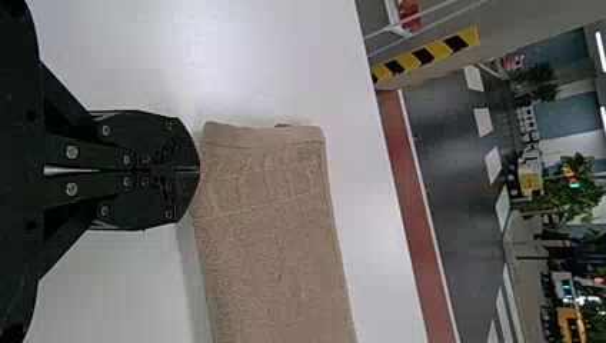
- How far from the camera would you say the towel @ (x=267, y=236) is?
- about 0.26 meters
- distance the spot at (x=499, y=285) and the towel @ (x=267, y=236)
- about 5.83 meters
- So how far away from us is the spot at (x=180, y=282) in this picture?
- about 0.21 meters
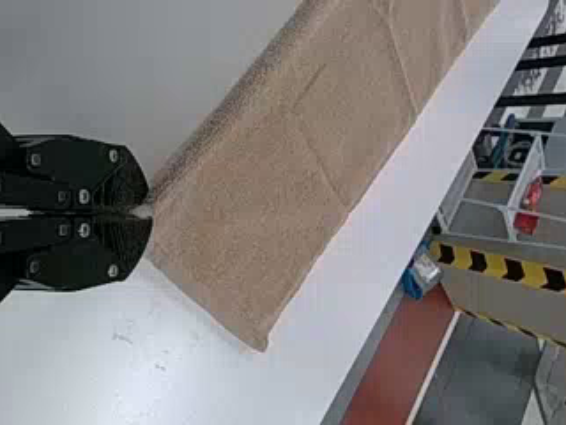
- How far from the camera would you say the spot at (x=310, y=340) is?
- about 0.46 meters
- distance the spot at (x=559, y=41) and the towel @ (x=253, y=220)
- about 2.27 meters
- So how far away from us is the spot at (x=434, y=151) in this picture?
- about 0.60 meters
